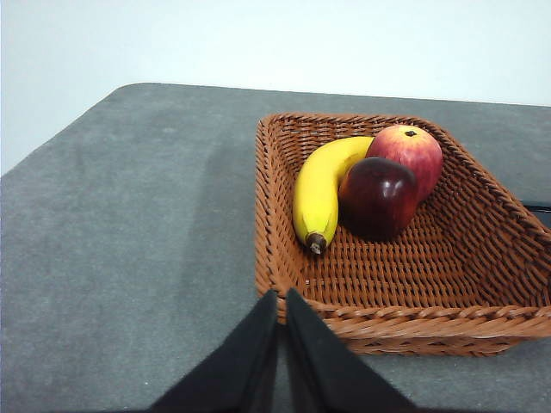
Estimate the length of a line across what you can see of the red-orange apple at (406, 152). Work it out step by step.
Physical span ≈ 6.8 cm
Edges: (382, 130), (437, 182)
Apparent span = √((437 − 382)² + (182 − 130)²) = 76 px
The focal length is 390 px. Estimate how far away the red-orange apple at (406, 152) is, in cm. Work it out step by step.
Depth = focal length × physical span / apparent span = 390 × 6.8 / 76 = 34.9 cm
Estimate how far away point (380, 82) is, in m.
0.70
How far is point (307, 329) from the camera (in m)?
0.09
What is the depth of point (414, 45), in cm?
66.2
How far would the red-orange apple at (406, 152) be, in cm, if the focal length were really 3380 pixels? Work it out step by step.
Depth = focal length × physical span / apparent span = 3380 × 6.8 / 76 = 302.4 cm
